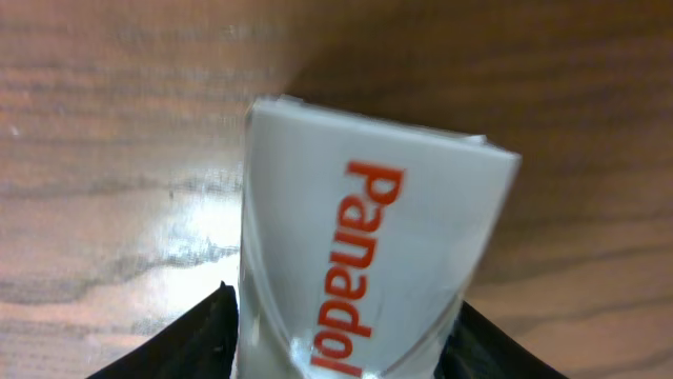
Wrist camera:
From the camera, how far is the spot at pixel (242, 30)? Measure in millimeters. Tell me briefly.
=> Roughly 85 millimetres.
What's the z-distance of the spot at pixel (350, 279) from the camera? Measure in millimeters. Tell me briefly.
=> 74 millimetres or so.
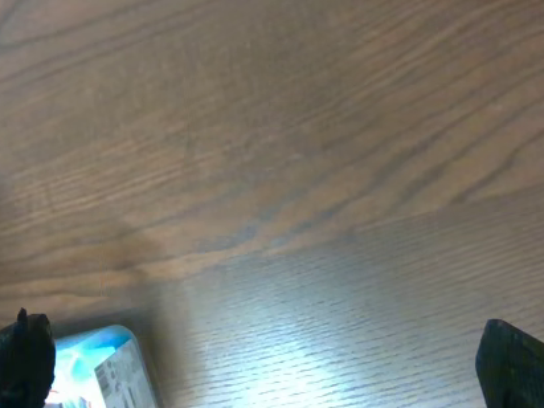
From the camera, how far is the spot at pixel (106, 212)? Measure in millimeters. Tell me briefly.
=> Roughly 361 millimetres.
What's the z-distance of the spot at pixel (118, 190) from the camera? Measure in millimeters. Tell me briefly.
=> 357 millimetres or so.
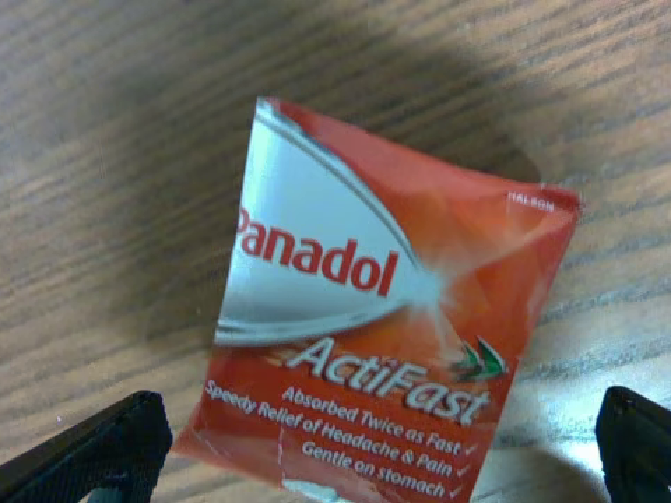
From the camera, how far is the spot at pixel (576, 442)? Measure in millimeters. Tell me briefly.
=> Roughly 119 millimetres.
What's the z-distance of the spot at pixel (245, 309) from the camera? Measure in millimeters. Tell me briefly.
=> 94 millimetres or so.
